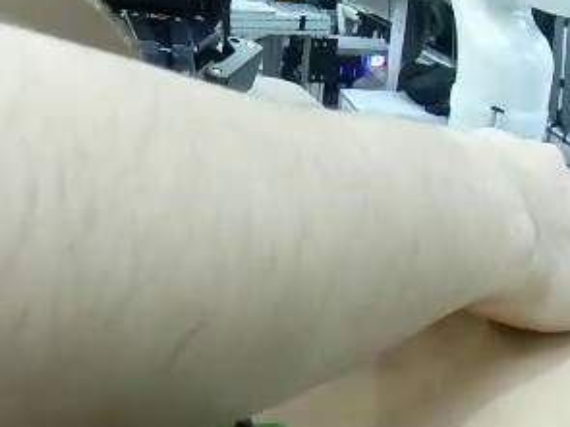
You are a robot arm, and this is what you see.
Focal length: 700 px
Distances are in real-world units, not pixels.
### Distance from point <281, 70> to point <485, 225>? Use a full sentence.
The distance from point <485, 225> to point <281, 70> is 236.2 centimeters.

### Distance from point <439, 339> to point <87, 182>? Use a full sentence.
The distance from point <87, 182> to point <439, 339> is 16.4 centimeters.

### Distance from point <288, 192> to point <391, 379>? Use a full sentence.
The distance from point <391, 379> to point <288, 192> is 10.7 centimeters.

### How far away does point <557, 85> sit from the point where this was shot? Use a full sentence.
Point <557, 85> appears at a camera distance of 368.8 centimeters.

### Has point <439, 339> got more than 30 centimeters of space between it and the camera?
no

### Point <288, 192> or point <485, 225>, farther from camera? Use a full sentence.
Of the pair point <288, 192> and point <485, 225>, the one farther out is point <485, 225>.

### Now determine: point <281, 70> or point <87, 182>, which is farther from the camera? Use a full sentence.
Between point <281, 70> and point <87, 182>, the more distant from the lens is point <281, 70>.

